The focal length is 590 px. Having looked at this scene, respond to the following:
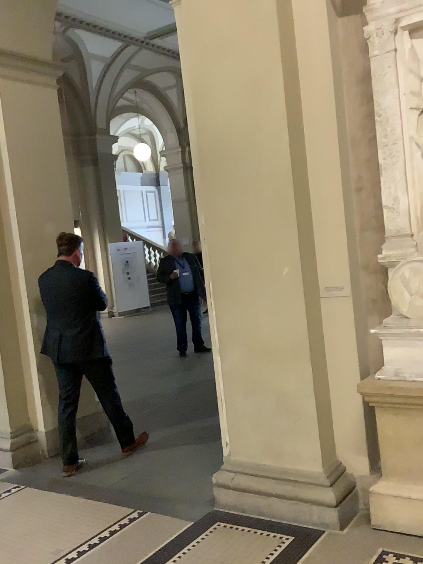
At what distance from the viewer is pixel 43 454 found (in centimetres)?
475

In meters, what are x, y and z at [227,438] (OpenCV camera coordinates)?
(0.10, 0.93, 3.53)

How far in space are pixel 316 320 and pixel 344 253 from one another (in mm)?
400

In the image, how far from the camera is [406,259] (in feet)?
9.73

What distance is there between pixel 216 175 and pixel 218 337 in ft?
3.07

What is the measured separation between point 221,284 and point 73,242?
1.48 metres

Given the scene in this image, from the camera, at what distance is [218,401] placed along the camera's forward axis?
11.6 ft

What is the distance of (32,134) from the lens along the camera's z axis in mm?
4907

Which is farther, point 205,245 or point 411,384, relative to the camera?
point 205,245

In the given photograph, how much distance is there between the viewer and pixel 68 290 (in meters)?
4.30

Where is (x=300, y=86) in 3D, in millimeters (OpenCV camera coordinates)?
(471, -1039, 3159)

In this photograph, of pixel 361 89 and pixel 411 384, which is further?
pixel 361 89

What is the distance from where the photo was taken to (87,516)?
355 cm

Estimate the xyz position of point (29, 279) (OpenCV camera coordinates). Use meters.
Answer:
(-1.46, -0.02, 4.79)

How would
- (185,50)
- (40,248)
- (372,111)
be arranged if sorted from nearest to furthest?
(372,111) < (185,50) < (40,248)

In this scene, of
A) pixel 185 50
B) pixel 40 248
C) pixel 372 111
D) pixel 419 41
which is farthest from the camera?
pixel 40 248

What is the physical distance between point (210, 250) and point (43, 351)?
5.84 feet

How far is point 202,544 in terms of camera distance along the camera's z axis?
3060 mm

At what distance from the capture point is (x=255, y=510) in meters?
3.33

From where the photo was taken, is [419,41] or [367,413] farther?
[367,413]

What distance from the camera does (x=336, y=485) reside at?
10.4 ft

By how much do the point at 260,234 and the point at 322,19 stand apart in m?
1.17

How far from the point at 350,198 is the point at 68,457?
2.79 metres
